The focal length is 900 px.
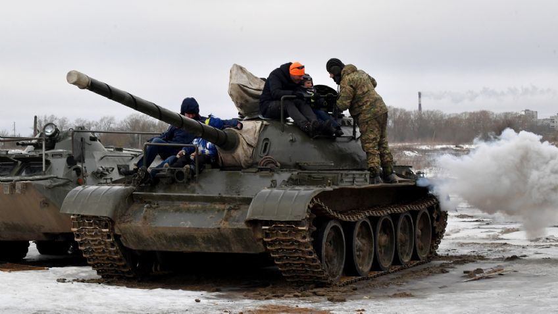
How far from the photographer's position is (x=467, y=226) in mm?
23688

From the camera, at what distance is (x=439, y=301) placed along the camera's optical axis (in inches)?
424

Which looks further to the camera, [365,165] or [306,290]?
[365,165]

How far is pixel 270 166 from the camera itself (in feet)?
42.9

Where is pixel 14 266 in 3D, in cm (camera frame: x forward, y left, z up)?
(1562, 458, -189)

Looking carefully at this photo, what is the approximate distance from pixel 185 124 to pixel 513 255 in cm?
680

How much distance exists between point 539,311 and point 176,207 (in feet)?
17.4

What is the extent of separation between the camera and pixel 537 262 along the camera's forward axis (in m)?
14.8

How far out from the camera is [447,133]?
23812 mm

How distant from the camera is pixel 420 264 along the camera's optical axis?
16.2m

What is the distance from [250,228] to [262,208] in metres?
0.44

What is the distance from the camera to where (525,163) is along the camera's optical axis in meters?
15.0

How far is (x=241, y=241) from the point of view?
12102 mm

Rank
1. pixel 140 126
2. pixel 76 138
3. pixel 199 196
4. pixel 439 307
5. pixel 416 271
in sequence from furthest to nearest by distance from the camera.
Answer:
pixel 140 126
pixel 76 138
pixel 416 271
pixel 199 196
pixel 439 307

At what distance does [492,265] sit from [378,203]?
2122mm

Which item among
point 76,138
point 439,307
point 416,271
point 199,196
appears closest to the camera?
point 439,307

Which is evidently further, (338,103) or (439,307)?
(338,103)

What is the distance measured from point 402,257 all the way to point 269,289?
3.90 meters

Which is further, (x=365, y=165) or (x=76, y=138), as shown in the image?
(x=76, y=138)

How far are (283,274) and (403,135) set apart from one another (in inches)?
694

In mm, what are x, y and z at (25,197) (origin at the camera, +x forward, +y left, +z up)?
(16312, 4590, -738)

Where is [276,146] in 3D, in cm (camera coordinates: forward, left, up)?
(1374, 4, 16)

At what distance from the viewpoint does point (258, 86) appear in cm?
1530
